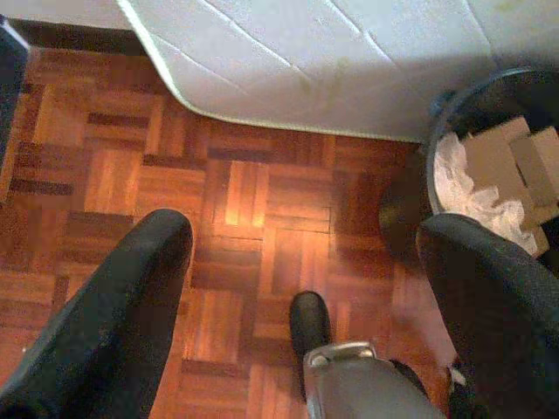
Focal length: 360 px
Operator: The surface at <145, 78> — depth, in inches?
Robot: 27.6 in
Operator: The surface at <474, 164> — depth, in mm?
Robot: 525 mm
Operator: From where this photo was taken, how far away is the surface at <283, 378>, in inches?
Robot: 24.0 in
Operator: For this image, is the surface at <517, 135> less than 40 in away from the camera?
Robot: yes
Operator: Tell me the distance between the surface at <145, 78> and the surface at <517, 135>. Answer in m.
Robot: 0.651 m
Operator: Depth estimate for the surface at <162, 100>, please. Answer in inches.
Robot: 27.3 in
